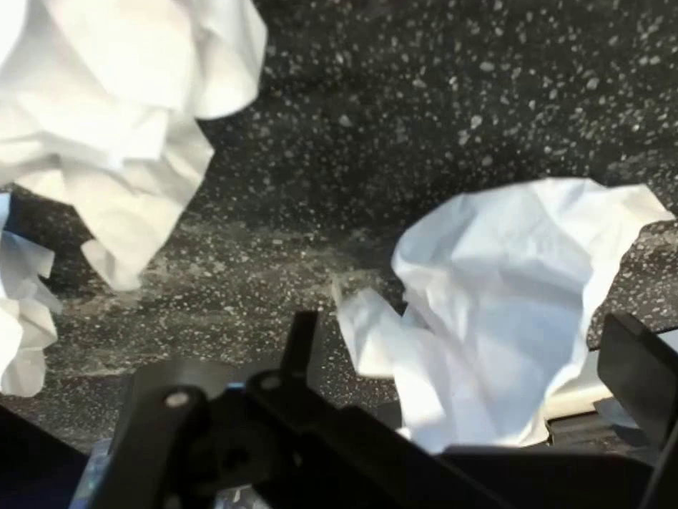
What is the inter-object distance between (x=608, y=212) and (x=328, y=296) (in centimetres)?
11.9

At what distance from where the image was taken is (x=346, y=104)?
0.512ft

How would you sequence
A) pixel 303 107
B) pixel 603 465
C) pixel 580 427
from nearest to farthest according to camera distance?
pixel 603 465 < pixel 303 107 < pixel 580 427

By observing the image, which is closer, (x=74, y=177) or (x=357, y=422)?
(x=357, y=422)

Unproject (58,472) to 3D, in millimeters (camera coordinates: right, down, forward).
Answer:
(-338, 263, 648)

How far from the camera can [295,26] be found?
138mm

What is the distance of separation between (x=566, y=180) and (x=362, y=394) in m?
0.194

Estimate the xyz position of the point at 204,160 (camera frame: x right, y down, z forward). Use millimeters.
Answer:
(-37, -26, 147)

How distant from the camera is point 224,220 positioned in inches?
7.83

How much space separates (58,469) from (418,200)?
653 millimetres

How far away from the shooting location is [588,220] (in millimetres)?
171

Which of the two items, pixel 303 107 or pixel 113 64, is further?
pixel 303 107

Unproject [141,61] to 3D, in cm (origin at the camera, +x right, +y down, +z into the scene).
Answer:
(-3.6, -3.6, 9.9)

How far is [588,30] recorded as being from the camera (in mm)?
134

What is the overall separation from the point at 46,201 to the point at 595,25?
7.32 inches

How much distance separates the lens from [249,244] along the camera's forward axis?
0.210 meters

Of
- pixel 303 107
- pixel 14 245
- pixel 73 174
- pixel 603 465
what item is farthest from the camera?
pixel 14 245

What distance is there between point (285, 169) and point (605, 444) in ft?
0.790

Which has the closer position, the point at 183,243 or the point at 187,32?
the point at 187,32

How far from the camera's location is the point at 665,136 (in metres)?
0.159

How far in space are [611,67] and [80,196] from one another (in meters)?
0.144

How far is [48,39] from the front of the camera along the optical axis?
3.67 inches

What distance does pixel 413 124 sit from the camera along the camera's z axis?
160 millimetres
